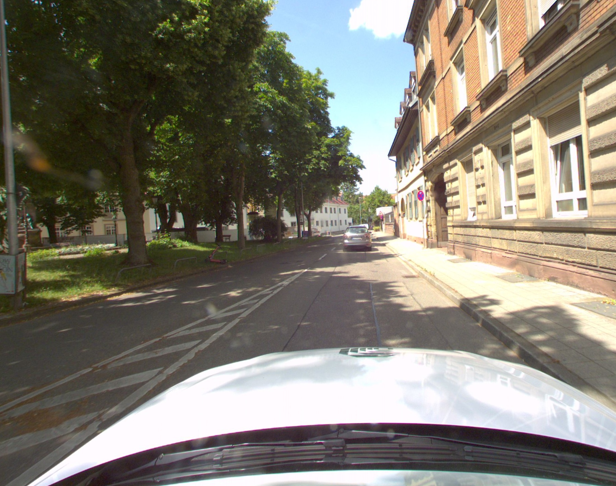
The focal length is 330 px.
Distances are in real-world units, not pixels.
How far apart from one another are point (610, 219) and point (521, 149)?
9.94ft

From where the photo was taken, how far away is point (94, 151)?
15290 millimetres

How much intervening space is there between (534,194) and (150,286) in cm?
1152

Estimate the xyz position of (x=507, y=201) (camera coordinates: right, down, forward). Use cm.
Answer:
(586, -117, 879)

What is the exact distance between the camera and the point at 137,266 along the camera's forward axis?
12.8 m

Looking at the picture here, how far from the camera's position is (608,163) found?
4.47m

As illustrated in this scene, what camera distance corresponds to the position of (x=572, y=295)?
5.09m

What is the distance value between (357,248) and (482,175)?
32.9ft

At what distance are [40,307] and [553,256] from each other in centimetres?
1154

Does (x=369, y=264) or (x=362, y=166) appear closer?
(x=369, y=264)

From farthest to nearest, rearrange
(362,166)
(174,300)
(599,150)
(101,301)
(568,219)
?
(362,166), (101,301), (174,300), (568,219), (599,150)

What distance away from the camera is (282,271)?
41.8ft

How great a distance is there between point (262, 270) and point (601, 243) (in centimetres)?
1108

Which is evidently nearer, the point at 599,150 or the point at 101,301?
the point at 599,150

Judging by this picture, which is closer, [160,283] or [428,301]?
[428,301]

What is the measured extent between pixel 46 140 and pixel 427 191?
610 inches

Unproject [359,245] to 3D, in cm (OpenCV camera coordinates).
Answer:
(306, 17, 1871)

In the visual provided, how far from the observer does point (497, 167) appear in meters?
8.54

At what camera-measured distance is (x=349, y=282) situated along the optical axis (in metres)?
9.01

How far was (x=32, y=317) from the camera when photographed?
27.5ft

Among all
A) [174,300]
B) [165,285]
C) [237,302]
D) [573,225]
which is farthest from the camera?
[165,285]

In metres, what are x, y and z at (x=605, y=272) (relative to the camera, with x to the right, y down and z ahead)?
(4.87, 0.49, 4.71)

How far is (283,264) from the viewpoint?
15.3 meters
